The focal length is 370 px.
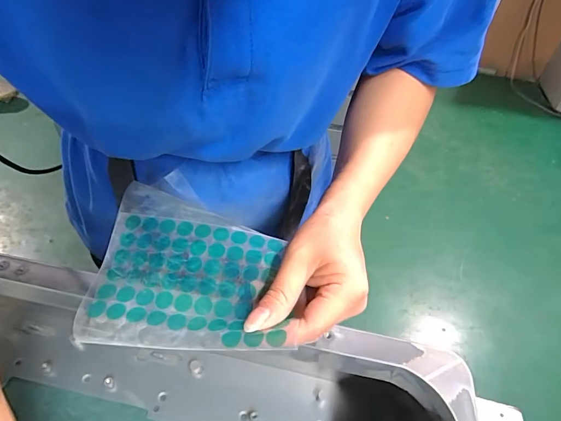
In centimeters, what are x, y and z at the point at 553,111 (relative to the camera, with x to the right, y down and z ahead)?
(165.7, -60.3, 225.6)

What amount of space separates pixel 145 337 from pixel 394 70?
0.278m

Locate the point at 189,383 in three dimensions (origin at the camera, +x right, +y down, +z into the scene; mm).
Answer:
(-83, 158, 338)

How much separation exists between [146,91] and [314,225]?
132 millimetres

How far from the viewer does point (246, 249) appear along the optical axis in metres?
0.257

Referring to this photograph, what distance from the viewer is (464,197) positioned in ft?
5.539

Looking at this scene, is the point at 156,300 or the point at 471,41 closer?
the point at 156,300

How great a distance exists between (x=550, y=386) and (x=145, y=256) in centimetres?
159.0

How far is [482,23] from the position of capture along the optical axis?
288 millimetres

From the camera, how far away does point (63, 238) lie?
1340 mm

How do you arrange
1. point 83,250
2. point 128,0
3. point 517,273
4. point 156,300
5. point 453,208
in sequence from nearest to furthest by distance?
point 128,0, point 156,300, point 83,250, point 517,273, point 453,208

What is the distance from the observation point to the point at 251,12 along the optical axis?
0.204m

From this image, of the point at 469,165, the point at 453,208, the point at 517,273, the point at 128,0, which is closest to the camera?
the point at 128,0

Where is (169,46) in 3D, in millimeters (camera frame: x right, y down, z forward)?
(-61, -90, 203)

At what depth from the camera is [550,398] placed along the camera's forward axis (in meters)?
1.283

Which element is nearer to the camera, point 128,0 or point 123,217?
point 128,0

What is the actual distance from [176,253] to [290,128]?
0.134 m

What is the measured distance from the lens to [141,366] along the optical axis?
1.134 ft

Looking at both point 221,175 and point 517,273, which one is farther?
point 517,273

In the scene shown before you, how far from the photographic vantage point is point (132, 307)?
0.235m

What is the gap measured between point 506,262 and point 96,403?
63.96 inches

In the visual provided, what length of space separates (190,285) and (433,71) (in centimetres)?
25.6

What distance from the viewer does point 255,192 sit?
0.381 meters
